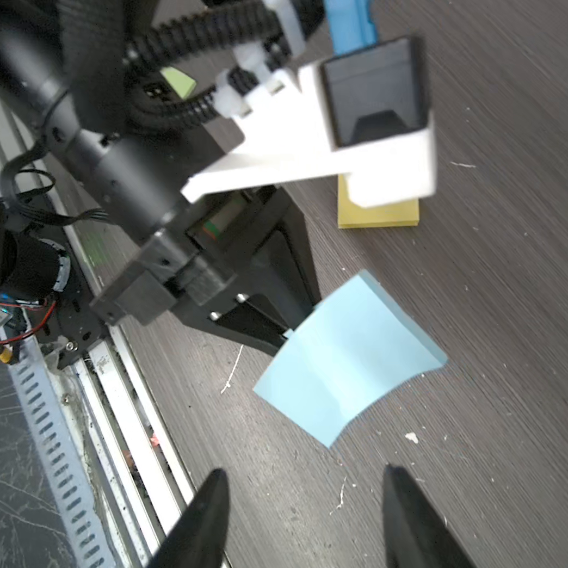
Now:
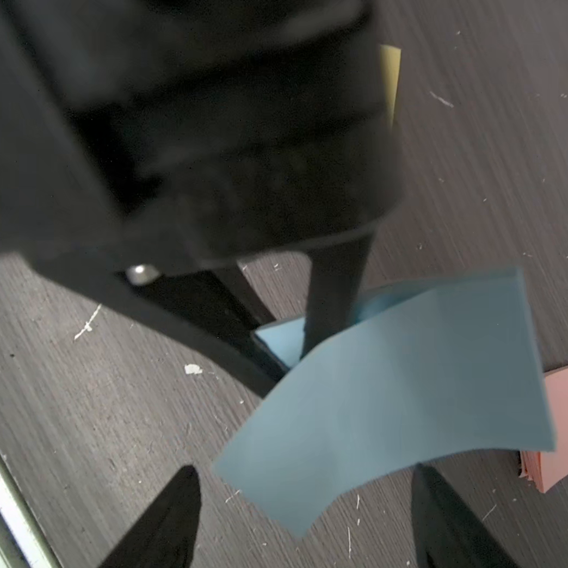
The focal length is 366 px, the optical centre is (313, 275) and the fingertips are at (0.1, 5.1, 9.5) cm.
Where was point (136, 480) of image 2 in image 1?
[265, 493]
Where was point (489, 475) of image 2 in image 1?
out of view
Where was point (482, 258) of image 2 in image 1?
[535, 285]
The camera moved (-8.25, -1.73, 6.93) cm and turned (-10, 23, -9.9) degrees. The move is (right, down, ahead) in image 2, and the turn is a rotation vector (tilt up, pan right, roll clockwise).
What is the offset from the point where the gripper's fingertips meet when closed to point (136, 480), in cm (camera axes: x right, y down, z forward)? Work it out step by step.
In image 1: (265, 493)
Lens distortion: small, but non-square pixels can throw off triangulation
Depth ≈ 23.2 cm
Right of the camera ≈ -11.2 cm
Down from the camera ≈ 12.2 cm
From the fingertips = (right, down, depth) - fingertips = (-11.2, 12.2, 23.2) - (0.1, 5.1, 9.5) = (-11.3, 7.1, 13.7) cm
If I closed now, would that point be between the fingertips? no
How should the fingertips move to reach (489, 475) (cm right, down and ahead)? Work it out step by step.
In image 1: out of view, so can't triangulate
Depth ≈ 29.1 cm
Right of the camera ≈ 14.0 cm
Down from the camera ≈ 14.9 cm
From the fingertips = (right, down, depth) - fingertips = (14.0, 14.9, 29.1) - (0.1, 5.1, 9.5) = (13.9, 9.8, 19.6) cm
If I closed now, would that point be between the fingertips? no
